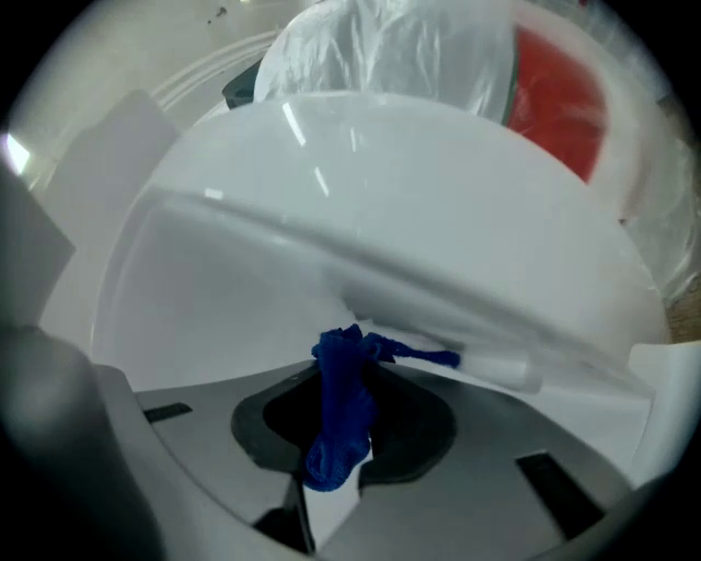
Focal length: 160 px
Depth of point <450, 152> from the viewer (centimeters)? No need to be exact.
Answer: 7
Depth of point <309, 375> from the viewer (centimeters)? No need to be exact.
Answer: 8
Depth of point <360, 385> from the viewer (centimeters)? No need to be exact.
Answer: 9
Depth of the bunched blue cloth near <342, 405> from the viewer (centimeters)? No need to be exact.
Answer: 8
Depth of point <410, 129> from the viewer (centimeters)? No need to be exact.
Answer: 7
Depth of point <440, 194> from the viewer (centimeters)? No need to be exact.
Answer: 8
